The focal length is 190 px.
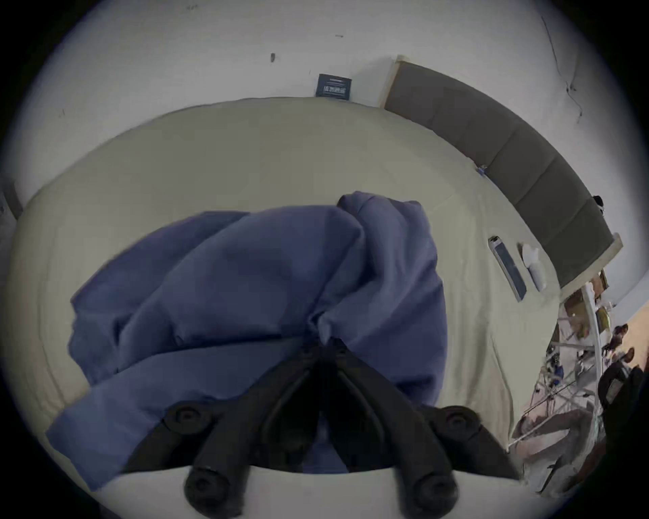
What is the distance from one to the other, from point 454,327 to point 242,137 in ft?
1.46

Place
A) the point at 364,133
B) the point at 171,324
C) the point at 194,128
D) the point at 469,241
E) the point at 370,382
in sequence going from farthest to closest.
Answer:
the point at 364,133 > the point at 194,128 > the point at 469,241 > the point at 171,324 > the point at 370,382

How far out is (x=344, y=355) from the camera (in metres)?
0.09

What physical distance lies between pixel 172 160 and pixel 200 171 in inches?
3.40

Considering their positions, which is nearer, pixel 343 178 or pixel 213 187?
pixel 213 187

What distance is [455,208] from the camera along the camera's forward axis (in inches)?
12.09

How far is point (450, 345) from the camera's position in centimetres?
16.1

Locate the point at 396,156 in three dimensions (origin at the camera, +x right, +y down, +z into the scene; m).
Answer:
(0.159, -0.232, 0.368)

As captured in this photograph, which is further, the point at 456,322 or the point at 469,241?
the point at 469,241

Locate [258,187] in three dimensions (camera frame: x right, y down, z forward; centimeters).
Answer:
(-8.3, -9.2, 21.9)

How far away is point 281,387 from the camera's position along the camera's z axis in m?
0.06

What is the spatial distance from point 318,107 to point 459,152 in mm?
519

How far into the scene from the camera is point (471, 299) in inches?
7.88

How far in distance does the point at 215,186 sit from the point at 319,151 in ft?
0.62

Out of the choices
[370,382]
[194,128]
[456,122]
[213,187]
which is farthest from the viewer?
[456,122]

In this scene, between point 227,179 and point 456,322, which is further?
point 227,179

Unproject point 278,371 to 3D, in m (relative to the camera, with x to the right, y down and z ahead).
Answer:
(-0.021, 0.050, 0.075)

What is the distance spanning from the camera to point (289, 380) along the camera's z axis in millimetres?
70

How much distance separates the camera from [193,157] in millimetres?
235

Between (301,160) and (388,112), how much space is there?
765mm

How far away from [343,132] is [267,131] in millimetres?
179

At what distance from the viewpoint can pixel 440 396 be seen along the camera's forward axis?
130mm

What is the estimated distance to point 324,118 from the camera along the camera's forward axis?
44.0 cm
